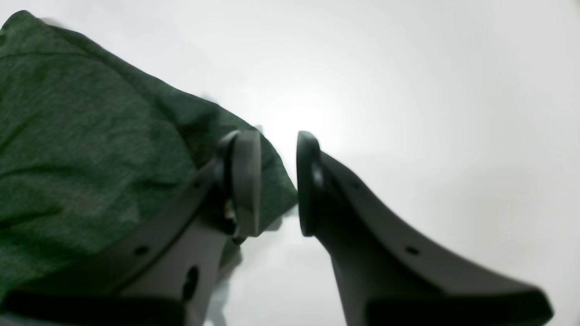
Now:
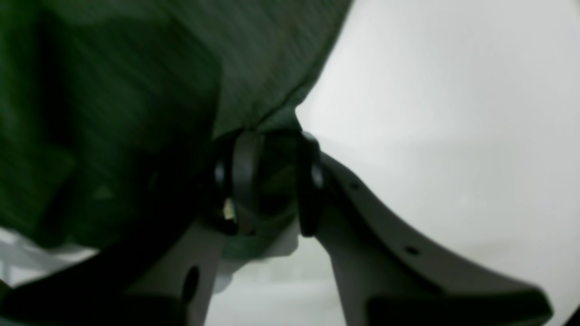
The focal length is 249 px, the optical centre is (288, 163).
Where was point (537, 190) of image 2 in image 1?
out of view
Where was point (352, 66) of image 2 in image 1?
[255, 286]
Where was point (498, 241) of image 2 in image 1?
out of view
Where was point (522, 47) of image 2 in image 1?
hidden
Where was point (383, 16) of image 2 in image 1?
[268, 264]
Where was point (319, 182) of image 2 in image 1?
on the gripper
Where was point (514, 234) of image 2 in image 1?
out of view
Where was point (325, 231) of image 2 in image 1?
on the gripper
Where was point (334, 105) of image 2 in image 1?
[247, 303]
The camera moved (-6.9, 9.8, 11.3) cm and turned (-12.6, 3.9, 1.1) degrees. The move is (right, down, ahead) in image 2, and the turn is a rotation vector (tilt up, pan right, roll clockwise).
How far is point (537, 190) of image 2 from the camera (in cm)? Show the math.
In image 1: out of view, so can't triangulate
Estimated depth ≈ 17.0 cm
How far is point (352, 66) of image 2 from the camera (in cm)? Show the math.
In image 1: (255, 286)
Lens distortion: small
Without the rotation = (255, 286) rotated by (12.6, -3.9, -1.1) degrees = (243, 225)
Shift in y = 225 - 66 = 159 px
Pixels from centre = 225 - 163 = 62 px
Depth = (focal length · move down - pixels from centre · move ahead) / shift = (249 · 9.8 - 62 · 11.3) / 159 = (2440.2 - 700.6) / 159 = 1739.6 / 159 = 10.9 cm
